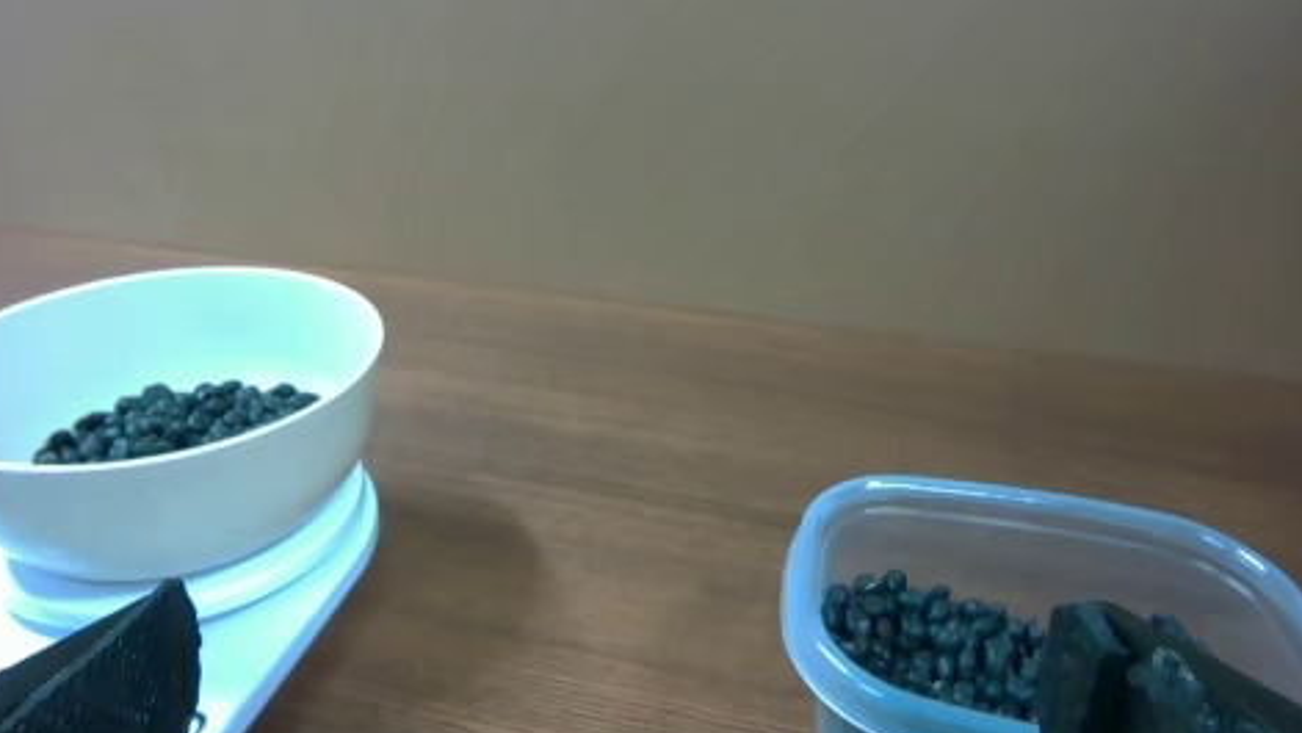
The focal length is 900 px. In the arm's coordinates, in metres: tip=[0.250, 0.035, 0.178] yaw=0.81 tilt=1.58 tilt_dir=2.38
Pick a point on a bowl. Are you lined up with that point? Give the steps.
Bowl: at (125, 521)
Going straight down, the gripper lands: below the image
Offset right in the image ≈ -0.159 m
Offset up in the image ≈ 0.160 m
Image right, in the arm's axes = (cos(yaw), sin(yaw)) = (cos(0.81), sin(0.81)) = (0.689, 0.724)
Image up, in the arm's axes = (-sin(yaw), cos(yaw)) = (-0.724, 0.689)
Move = offset right × image right + offset up × image up = -0.159 × (0.689, 0.724) + 0.160 × (-0.724, 0.689) = (-0.225, -0.005) m
New position = tip + move = (0.250, 0.035) + (-0.225, -0.005) = (0.025, 0.030) m
Length of the move = √((-0.225)² + (-0.005)²) = 0.225 m
Lined up (within 0.02 m)? 0.225 ≥ 0.02, so no
